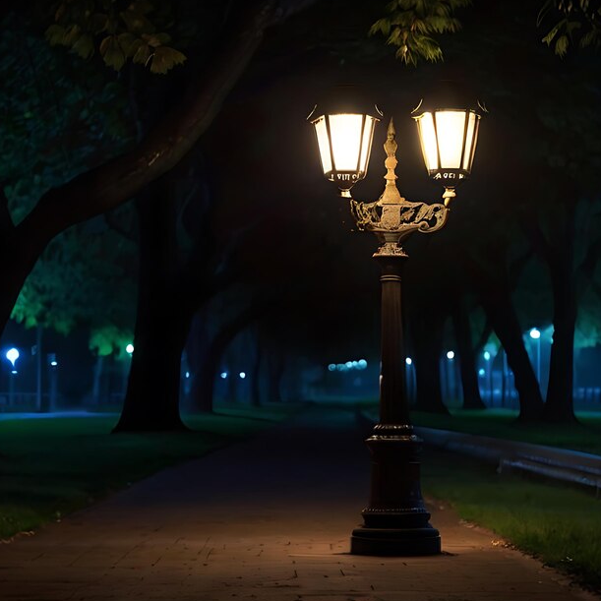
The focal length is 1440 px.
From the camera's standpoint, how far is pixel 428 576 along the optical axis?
36.0 ft

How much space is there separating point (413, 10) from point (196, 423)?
36.4 meters

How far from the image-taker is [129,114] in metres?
30.8

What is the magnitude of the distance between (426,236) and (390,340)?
28.9 meters

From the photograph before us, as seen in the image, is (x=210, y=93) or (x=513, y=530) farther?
(x=210, y=93)

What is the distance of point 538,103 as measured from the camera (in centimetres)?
2460

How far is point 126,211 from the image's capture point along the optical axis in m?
53.4

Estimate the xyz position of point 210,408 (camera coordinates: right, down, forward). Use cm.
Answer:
(-402, 481, 6387)

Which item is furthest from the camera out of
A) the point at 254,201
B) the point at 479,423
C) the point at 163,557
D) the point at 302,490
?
the point at 479,423

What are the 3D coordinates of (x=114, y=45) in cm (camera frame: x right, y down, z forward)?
(-190, -260, 1466)

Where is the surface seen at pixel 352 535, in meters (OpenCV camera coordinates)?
(0.46, 2.09, 12.80)

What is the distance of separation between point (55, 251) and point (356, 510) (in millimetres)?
32598

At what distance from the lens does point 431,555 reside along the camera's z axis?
41.2 feet

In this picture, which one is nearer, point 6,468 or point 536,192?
point 6,468

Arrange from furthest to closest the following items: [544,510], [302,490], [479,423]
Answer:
[479,423], [302,490], [544,510]

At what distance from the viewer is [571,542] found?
13070mm

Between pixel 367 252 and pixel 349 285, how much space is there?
436 centimetres

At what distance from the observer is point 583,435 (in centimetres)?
3891

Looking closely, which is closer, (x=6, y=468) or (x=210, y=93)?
(x=210, y=93)

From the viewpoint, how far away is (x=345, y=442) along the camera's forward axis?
38.0 m

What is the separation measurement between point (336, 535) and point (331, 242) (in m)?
33.2

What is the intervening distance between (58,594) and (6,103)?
17.1 m

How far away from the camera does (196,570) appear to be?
11522 millimetres
